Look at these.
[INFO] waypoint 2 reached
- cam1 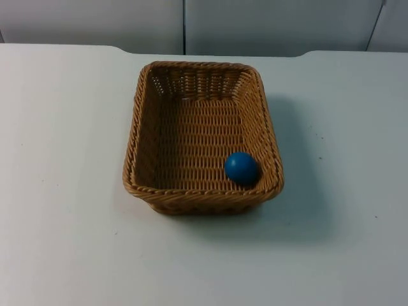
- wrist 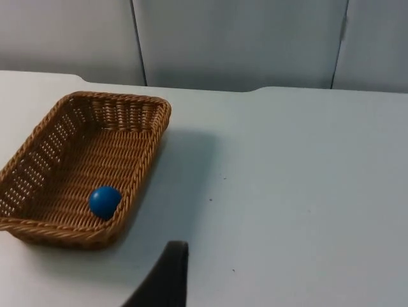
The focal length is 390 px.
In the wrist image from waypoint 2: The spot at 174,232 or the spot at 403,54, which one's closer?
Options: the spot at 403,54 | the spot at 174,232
the spot at 174,232
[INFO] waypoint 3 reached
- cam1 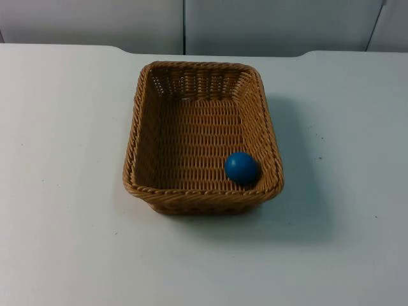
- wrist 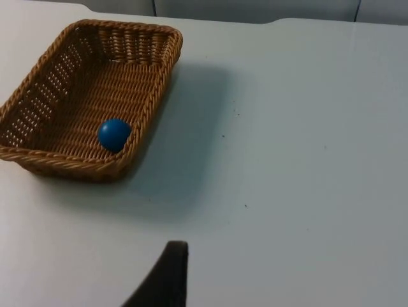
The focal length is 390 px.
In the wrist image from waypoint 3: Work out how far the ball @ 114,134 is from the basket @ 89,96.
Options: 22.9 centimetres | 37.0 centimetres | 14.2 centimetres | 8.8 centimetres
14.2 centimetres
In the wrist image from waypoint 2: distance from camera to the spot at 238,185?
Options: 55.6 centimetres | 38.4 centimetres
55.6 centimetres
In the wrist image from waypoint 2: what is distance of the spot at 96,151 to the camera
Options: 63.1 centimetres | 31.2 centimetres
63.1 centimetres
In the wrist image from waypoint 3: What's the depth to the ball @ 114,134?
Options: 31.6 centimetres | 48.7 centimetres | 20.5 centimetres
48.7 centimetres
